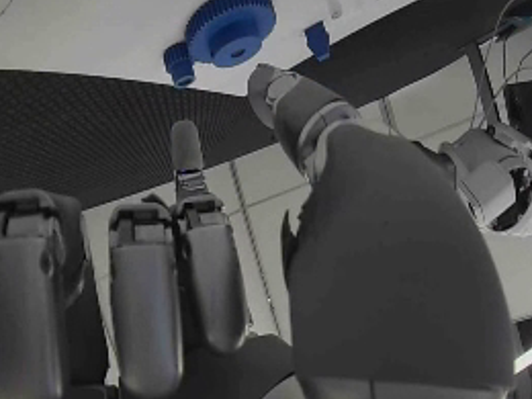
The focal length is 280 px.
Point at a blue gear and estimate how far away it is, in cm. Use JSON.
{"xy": [228, 27], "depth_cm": 16.0}
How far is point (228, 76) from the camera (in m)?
0.272
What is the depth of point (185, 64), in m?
0.179
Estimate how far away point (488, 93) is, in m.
0.686
